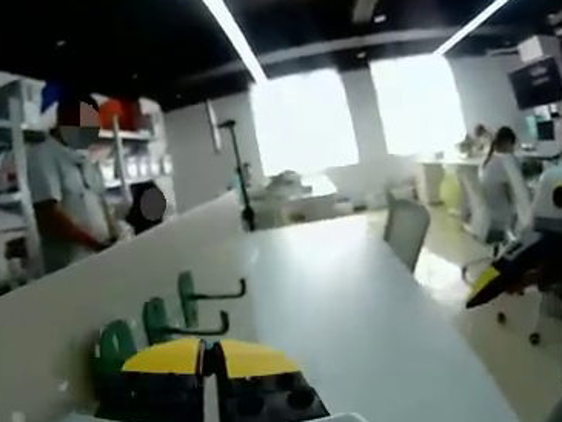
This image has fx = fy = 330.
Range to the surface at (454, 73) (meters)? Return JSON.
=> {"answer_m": 5.11}
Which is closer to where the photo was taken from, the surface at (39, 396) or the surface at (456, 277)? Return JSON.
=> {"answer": "surface at (39, 396)"}
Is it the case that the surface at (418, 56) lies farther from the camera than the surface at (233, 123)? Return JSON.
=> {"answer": true}
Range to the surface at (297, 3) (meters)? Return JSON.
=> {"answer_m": 3.41}
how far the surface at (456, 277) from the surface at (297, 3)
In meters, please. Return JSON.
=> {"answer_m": 3.43}
